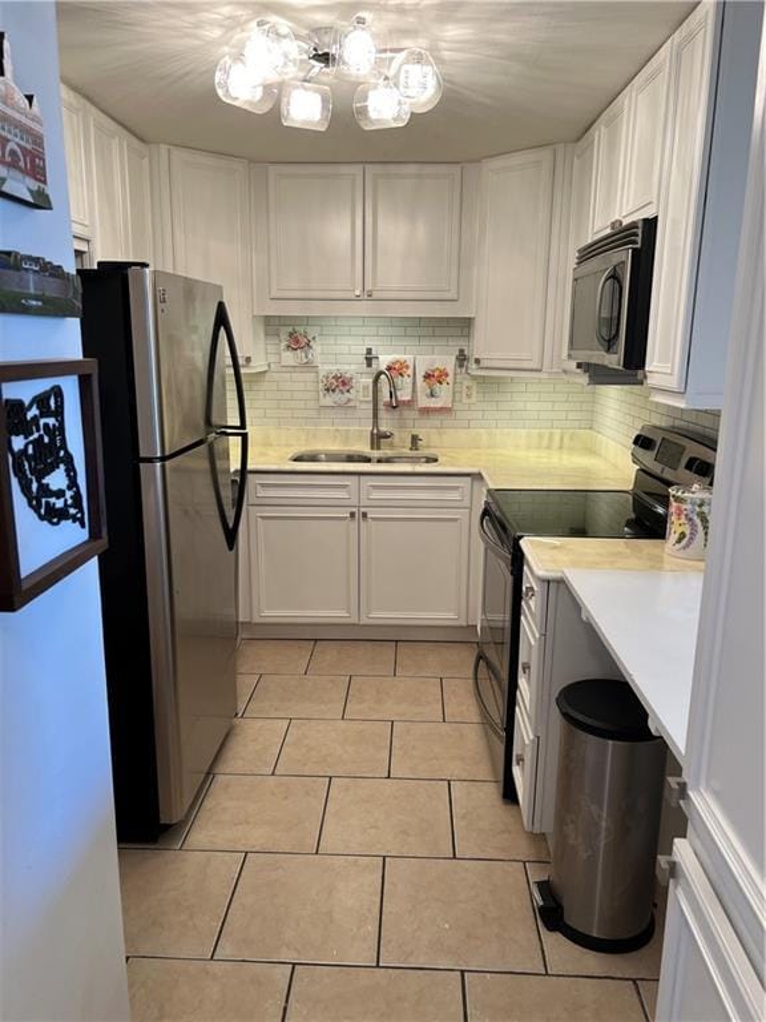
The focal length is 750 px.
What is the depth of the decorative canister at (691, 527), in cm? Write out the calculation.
Opposite edges: (694, 484), (688, 559)
Real span ≈ 21.4 cm
Span in the image = sqrt((694 - 688)^2 + (559 - 484)^2) = 75 px
Depth = focal length * real span / span in the image = 750 * 21.4 / 75 = 214.0 cm
